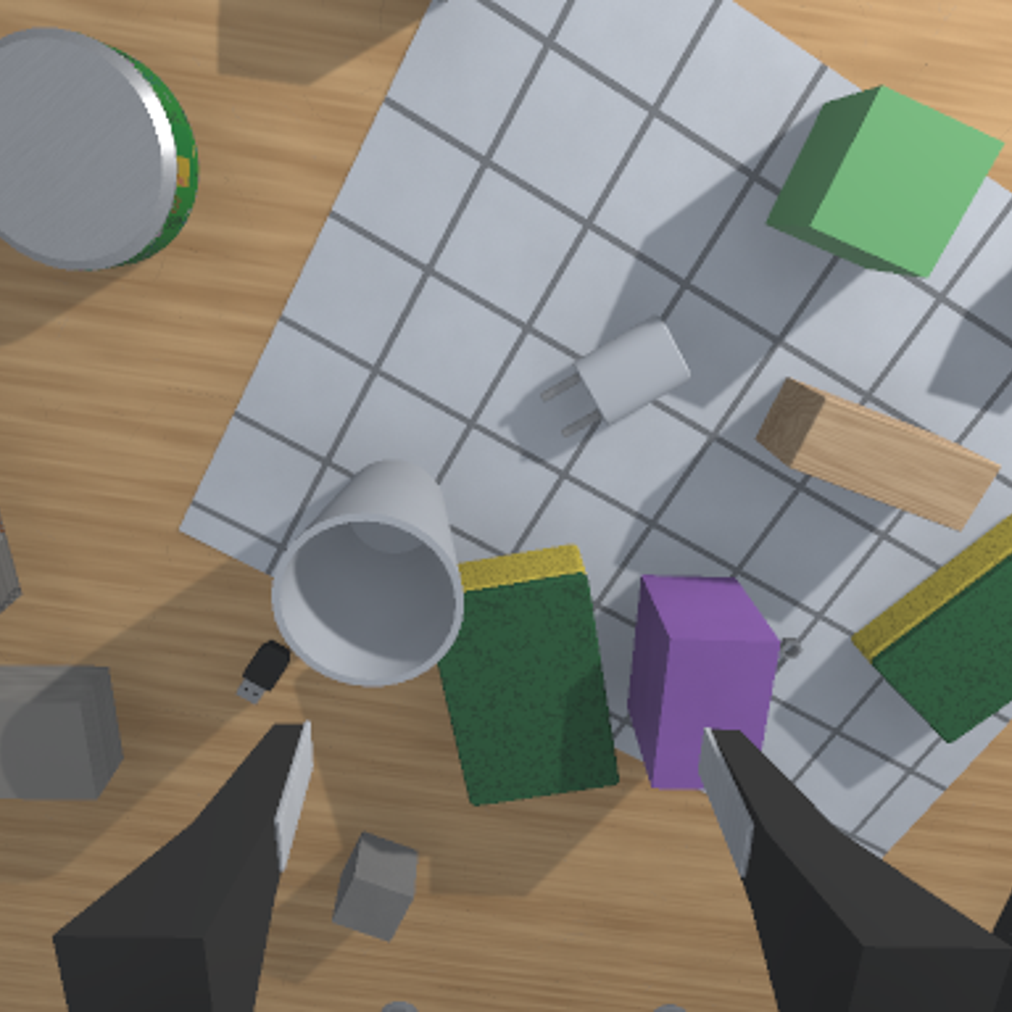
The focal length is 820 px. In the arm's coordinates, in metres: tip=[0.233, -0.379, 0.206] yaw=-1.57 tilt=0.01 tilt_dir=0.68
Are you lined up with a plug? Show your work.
Plug: at (625, 372)
Spot straight below the gripper: (489, 455)
Error right in the image ~ 0.056 m
Error up in the image ~ 0.044 m
Image right, in the arm's axes = (cos(yaw), sin(yaw)) = (cos(-1.57), sin(-1.57)) = (0.001, -1.000)
Image up, in the arm's axes = (-sin(yaw), cos(yaw)) = (1.000, 0.001)
Move = error right * image right + error up * image up = 0.056 * (0.001, -1.000) + 0.044 * (1.000, 0.001) = (0.044, -0.056) m
New position = tip + move = (0.233, -0.379) + (0.044, -0.056) = (0.277, -0.435) m
Length of the move = sqrt(0.044**2 + (-0.056)**2) = 0.071 m
Lined up (within 0.02 m)? 0.071 >= 0.02, so no
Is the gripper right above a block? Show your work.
Block: at (697, 673)
Spot straight below the gripper: (489, 455)
Error right in the image ~ 0.089 m
Error up in the image ~ -0.075 m
Image right, in the arm's axes = (cos(yaw), sin(yaw)) = (cos(-1.57), sin(-1.57)) = (0.001, -1.000)
Image up, in the arm's axes = (-sin(yaw), cos(yaw)) = (1.000, 0.001)
Move = error right * image right + error up * image up = 0.089 * (0.001, -1.000) + (-0.075) * (1.000, 0.001) = (-0.075, -0.089) m
New position = tip + move = (0.233, -0.379) + (-0.075, -0.089) = (0.158, -0.468) m
Length of the move = sqrt((-0.075)**2 + (-0.089)**2) = 0.116 m
Lined up (within 0.02 m)? 0.116 >= 0.02, so no
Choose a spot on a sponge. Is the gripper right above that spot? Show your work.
Sponge: at (528, 681)
Spot straight below the gripper: (489, 455)
Error right in the image ~ 0.020 m
Error up in the image ~ -0.095 m
Image right, in the arm's axes = (cos(yaw), sin(yaw)) = (cos(-1.57), sin(-1.57)) = (0.001, -1.000)
Image up, in the arm's axes = (-sin(yaw), cos(yaw)) = (1.000, 0.001)
Move = error right * image right + error up * image up = 0.020 * (0.001, -1.000) + (-0.095) * (1.000, 0.001) = (-0.095, -0.020) m
New position = tip + move = (0.233, -0.379) + (-0.095, -0.020) = (0.138, -0.399) m
Length of the move = sqrt((-0.095)**2 + (-0.020)**2) = 0.097 m
Lined up (within 0.02 m)? 0.097 >= 0.02, so no
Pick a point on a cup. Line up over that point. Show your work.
Cup: at (372, 581)
Spot straight below the gripper: (489, 455)
Error right in the image ~ -0.051 m
Error up in the image ~ -0.050 m
Image right, in the arm's axes = (cos(yaw), sin(yaw)) = (cos(-1.57), sin(-1.57)) = (0.001, -1.000)
Image up, in the arm's axes = (-sin(yaw), cos(yaw)) = (1.000, 0.001)
Move = error right * image right + error up * image up = -0.051 * (0.001, -1.000) + (-0.050) * (1.000, 0.001) = (-0.050, 0.051) m
New position = tip + move = (0.233, -0.379) + (-0.050, 0.051) = (0.183, -0.328) m
Length of the move = sqrt((-0.050)**2 + 0.051**2) = 0.071 m
Lined up before moving (within 0.02 m)? 0.071 >= 0.02, so no
